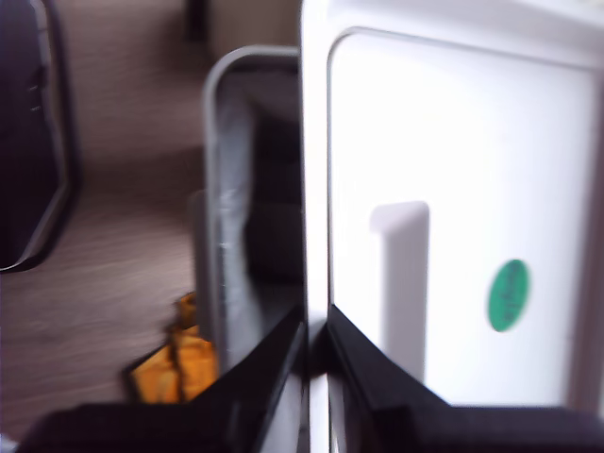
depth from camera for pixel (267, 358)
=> Roughly 96 mm.
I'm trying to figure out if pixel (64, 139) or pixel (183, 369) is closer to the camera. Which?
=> Pixel (64, 139).
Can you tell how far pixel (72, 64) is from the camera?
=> Roughly 772 mm.
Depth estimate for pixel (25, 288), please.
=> Roughly 809 mm.
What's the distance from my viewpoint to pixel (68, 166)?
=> Roughly 783 mm.
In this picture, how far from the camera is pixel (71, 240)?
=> Roughly 817 mm.
